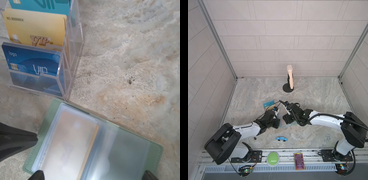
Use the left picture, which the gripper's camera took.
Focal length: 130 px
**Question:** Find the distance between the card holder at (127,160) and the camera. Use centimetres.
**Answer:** It's about 14.7cm away.

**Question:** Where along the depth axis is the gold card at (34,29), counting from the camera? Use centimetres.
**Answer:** That's 16.9cm.

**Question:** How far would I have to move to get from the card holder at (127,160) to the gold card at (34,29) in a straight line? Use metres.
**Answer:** About 0.193m.

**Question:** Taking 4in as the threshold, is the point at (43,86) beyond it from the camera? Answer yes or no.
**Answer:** Yes

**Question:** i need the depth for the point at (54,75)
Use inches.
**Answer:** The camera is 6.7in from the point at (54,75).

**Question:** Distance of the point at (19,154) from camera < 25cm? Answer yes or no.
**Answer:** Yes

